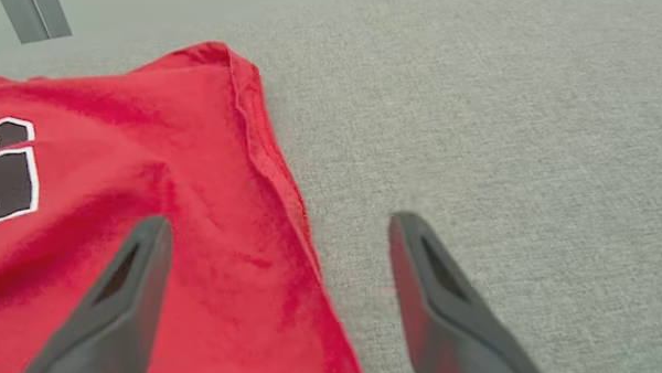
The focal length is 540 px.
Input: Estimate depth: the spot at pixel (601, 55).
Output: About 0.318m
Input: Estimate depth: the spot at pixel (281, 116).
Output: About 0.283m
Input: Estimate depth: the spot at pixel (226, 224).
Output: About 0.216m
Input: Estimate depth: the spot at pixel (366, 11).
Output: About 0.388m
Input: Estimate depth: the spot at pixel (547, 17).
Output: About 0.361m
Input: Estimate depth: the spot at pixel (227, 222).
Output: About 0.218m
